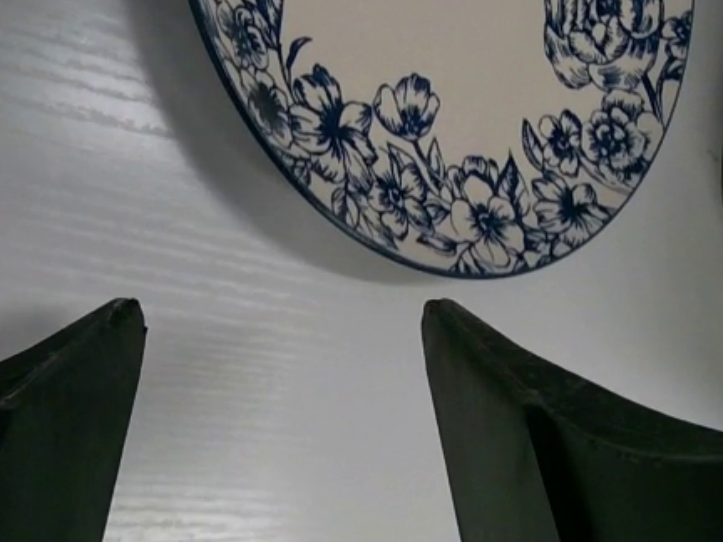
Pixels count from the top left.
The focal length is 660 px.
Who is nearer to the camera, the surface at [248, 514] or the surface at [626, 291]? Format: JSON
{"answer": "surface at [248, 514]"}
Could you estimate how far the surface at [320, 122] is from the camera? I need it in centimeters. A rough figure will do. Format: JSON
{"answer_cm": 19}
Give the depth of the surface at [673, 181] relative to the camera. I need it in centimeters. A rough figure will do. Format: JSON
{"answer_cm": 31}
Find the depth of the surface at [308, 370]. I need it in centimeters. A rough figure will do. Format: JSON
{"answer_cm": 20}
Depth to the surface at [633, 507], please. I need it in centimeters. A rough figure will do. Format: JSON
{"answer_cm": 6}
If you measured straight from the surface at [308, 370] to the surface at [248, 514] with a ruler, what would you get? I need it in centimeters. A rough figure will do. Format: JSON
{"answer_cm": 5}
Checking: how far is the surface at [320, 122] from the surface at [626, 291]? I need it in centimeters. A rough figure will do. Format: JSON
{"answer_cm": 17}
